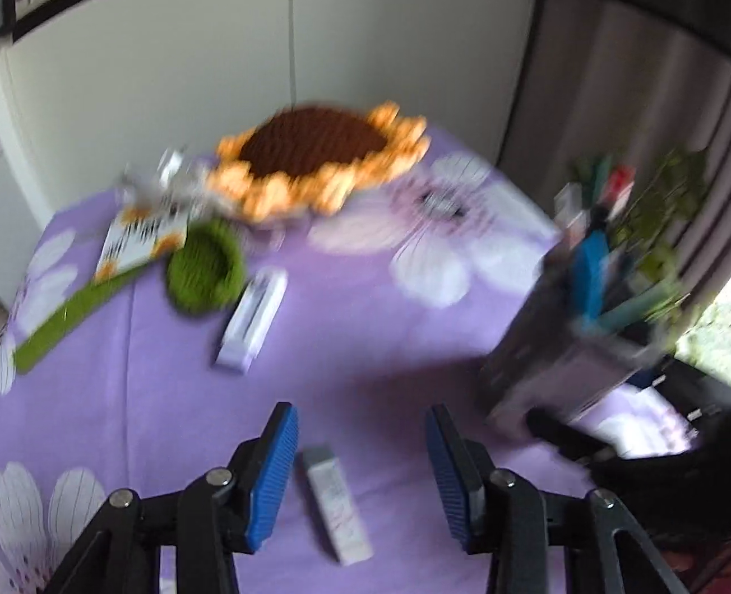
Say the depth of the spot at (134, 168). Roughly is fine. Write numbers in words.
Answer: two hundred forty-five millimetres
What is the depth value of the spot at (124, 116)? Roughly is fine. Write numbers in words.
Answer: four hundred thirty-seven millimetres
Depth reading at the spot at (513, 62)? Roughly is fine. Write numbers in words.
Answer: six hundred thirty-three millimetres
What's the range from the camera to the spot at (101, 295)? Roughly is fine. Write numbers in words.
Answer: two hundred eighteen millimetres
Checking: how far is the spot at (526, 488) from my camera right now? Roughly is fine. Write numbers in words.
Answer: sixty-five millimetres
